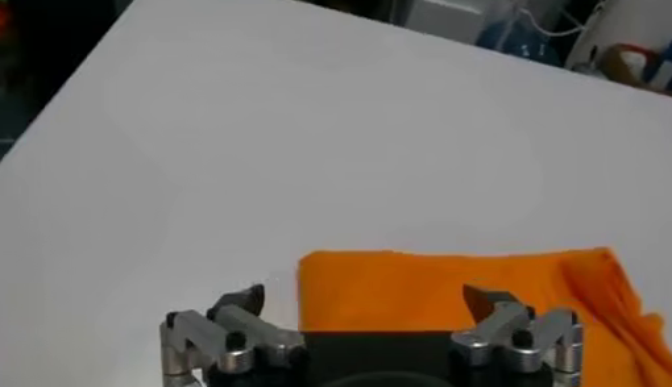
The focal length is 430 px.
how far behind point (212, 258), depth-wise, is point (339, 36)? Use a full sentence.
Seen from the camera, point (339, 36) lies further off than point (212, 258) by about 9 inches.
What's the camera's distance to point (87, 324)? Use a full sentence.
Seen from the camera, point (87, 324) lies at a depth of 10 inches.
Quick one: point (369, 138) nearer the lens than point (92, 146)? True or false?
False.
Report the depth value at point (168, 36). Use a full sentence.
Looking through the camera, point (168, 36) is about 18 inches away.
So how far away from us is point (656, 362) in this picture? Use a full sentence.
Point (656, 362) appears at a camera distance of 12 inches.
I'm wondering how far point (656, 362) is from point (168, 36). Use a full sentence.
Point (656, 362) lies at a distance from point (168, 36) of about 20 inches.
